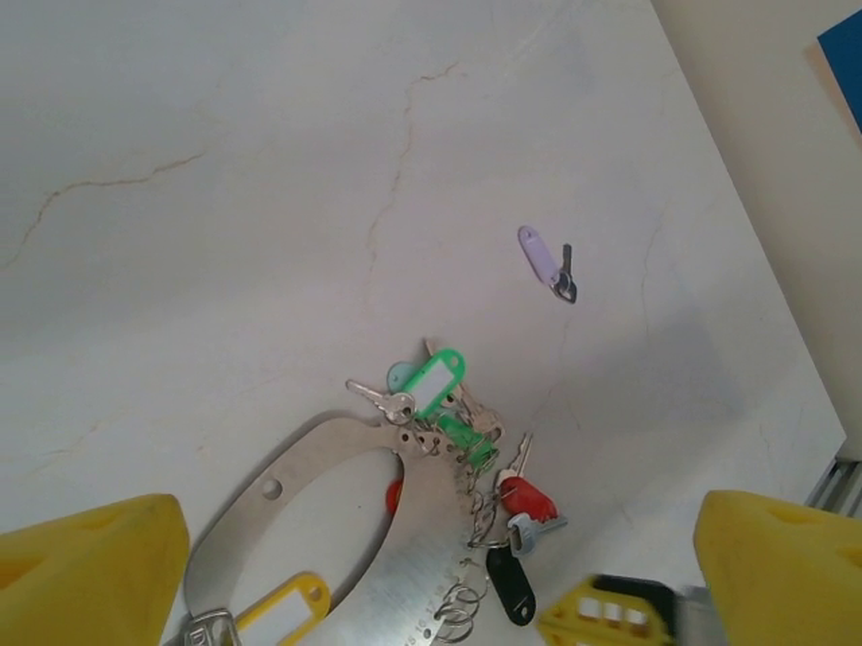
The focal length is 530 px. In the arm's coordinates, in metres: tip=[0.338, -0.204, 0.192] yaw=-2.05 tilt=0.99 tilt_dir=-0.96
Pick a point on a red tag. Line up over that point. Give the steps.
Red tag: pixel (519, 497)
Going straight down, the gripper lands at: (213, 530)
Gap right in the image ≈ 0.174 m
Gap up in the image ≈ 0.019 m
Image right, in the arm's axes = (cos(yaw), sin(yaw)) = (cos(-2.05), sin(-2.05)) = (-0.461, -0.887)
Image up, in the arm's axes = (-sin(yaw), cos(yaw)) = (0.887, -0.461)
Move = gap right × image right + gap up × image up = 0.174 × (-0.461, -0.887) + 0.019 × (0.887, -0.461) = (-0.063, -0.163) m
Target = tip + move = (0.338, -0.204) + (-0.063, -0.163) = (0.275, -0.367) m
Length of the move = √((-0.063)² + (-0.163)²) = 0.175 m
Lined up to begin with (within 0.02 m)? 0.175 ≥ 0.02, so no
